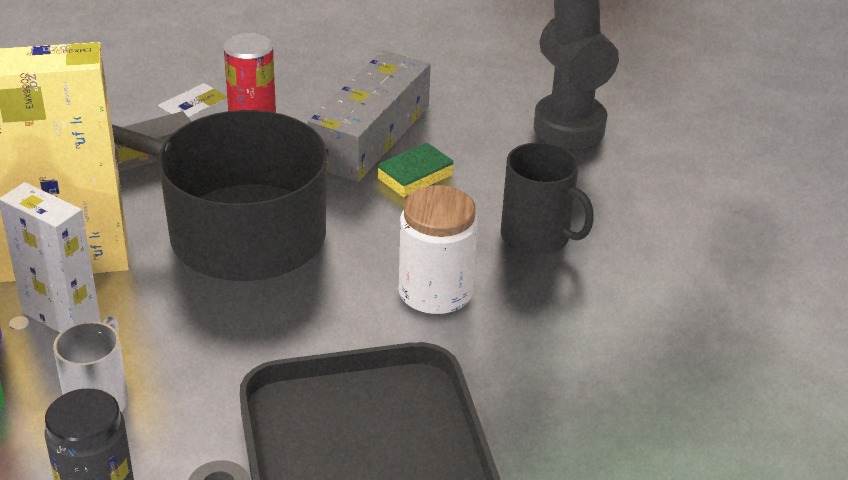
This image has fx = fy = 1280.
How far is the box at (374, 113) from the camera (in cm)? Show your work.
Physical span ≈ 10.1 cm
Edges: (346, 85), (398, 137)
Apparent span = √((398 - 346)² + (137 - 85)²) = 74 px
Distance = focal length × physical span / apparent span = 1280 × 10.1 / 74 = 174.7 cm
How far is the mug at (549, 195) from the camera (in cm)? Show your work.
Physical span ≈ 13.6 cm
Edges: (544, 254), (554, 144)
Apparent span = √((554 - 544)² + (254 - 144)²) = 110 px
Distance = focal length × physical span / apparent span = 1280 × 13.6 / 110 = 158.3 cm
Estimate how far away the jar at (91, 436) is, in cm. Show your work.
Physical span ≈ 7.1 cm
Edges: (46, 443), (125, 431)
Apparent span = √((125 - 46)² + (443 - 431)²) = 80 px
Distance = focal length × physical span / apparent span = 1280 × 7.1 / 80 = 113.6 cm
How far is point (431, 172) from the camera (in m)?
1.679
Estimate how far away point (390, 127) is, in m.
1.736
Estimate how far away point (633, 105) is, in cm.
186.5
